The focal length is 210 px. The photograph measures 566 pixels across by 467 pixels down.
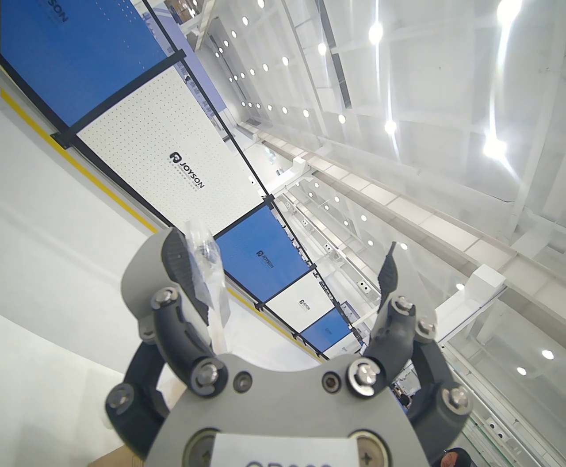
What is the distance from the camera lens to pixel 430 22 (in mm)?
5449

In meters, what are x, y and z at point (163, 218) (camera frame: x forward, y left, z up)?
(2.136, 1.296, 0.157)

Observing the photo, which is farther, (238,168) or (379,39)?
(379,39)

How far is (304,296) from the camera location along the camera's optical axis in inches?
140.78

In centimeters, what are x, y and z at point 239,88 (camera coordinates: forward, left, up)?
(1551.9, 374.3, 1089.1)

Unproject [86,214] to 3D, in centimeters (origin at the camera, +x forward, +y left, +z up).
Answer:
(136.8, 138.3, 12.8)

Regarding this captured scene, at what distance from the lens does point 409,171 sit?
30.384 ft

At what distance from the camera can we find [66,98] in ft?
4.684

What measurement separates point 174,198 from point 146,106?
80.9 centimetres

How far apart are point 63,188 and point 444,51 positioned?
29.666ft

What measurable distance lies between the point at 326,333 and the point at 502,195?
7521 mm

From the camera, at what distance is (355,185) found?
11586 mm

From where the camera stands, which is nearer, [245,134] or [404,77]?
[404,77]

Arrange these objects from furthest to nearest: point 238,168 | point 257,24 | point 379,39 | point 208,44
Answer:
point 208,44, point 257,24, point 379,39, point 238,168

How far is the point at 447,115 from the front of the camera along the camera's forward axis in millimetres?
6765

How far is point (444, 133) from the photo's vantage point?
23.661 feet

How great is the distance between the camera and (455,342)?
10558 mm

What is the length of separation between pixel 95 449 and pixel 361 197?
12673 mm

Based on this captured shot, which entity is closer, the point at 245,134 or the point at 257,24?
the point at 257,24

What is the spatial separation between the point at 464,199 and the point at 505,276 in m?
3.163

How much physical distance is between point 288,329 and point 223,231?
2.422 meters

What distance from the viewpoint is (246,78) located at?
582.58 inches

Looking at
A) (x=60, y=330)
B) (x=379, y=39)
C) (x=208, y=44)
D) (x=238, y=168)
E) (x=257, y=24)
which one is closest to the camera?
(x=60, y=330)
